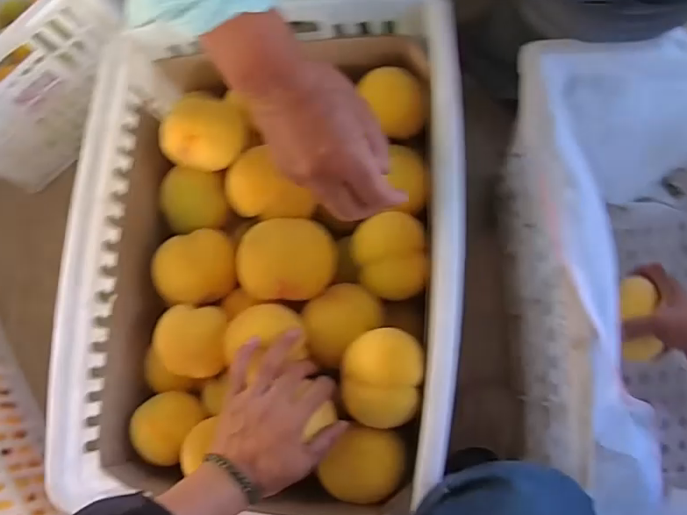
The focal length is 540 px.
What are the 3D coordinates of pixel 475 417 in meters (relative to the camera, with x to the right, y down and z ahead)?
(0.171, 0.198, 0.645)

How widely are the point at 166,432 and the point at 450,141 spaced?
387mm

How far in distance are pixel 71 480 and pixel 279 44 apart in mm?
424

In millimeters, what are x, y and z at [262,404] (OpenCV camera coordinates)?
(-64, 119, 421)

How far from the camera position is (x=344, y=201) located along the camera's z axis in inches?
15.23

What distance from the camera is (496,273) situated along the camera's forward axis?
2.277 feet

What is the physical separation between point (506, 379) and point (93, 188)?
0.533 meters

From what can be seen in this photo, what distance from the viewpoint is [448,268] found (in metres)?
0.406

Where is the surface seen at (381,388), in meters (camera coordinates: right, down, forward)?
(0.034, 0.110, 0.451)

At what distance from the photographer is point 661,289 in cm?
48.8

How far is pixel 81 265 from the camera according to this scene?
1.516 feet

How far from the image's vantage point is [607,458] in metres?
0.346

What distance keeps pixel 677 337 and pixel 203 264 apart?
1.552 ft

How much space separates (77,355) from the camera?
1.487ft

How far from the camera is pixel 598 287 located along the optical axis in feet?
1.240

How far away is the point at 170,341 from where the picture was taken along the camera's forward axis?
0.500 metres
